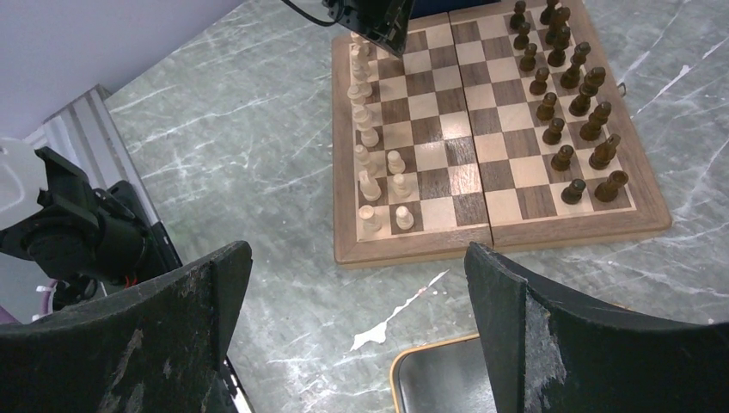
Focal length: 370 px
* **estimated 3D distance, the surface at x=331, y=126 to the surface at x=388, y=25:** 6.1 inches
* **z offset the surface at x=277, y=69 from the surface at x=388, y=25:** 7.3 inches
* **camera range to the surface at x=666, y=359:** 1.9 inches
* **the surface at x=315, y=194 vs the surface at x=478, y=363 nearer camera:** the surface at x=478, y=363
